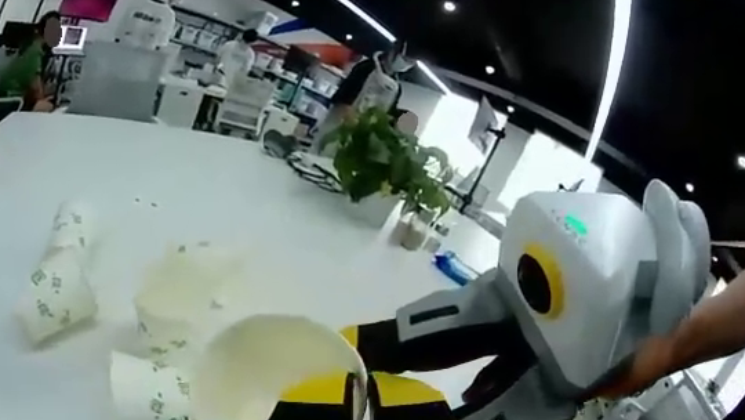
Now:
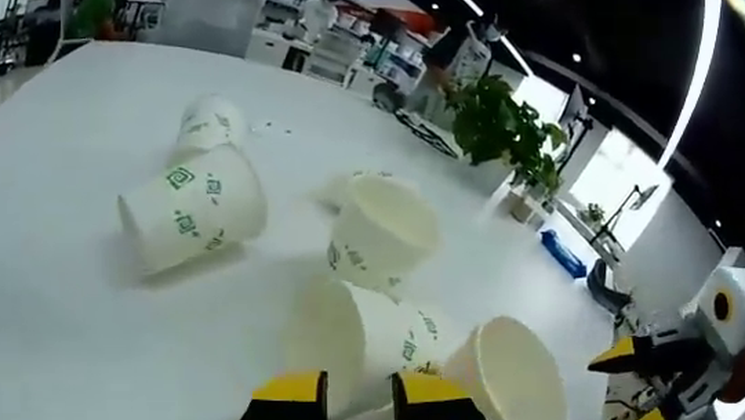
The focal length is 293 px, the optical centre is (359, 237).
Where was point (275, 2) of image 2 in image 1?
[193, 46]
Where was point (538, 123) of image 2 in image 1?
[417, 149]
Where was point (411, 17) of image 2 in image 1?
[326, 50]
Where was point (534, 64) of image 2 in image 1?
[450, 81]
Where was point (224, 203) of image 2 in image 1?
[63, 293]
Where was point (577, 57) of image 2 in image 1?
[490, 69]
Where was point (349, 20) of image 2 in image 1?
[266, 59]
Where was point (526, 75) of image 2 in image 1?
[443, 94]
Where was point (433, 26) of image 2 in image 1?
[348, 57]
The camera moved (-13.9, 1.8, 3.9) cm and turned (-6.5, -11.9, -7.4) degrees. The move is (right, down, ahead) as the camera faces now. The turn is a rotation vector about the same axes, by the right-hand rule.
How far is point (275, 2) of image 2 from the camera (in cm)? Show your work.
In image 1: (193, 46)
Lens distortion: too large to triangulate
Depth by eye ≈ 261.7 cm
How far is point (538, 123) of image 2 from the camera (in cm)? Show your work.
In image 1: (417, 149)
Lens distortion: too large to triangulate
Depth by eye ≈ 64.3 cm
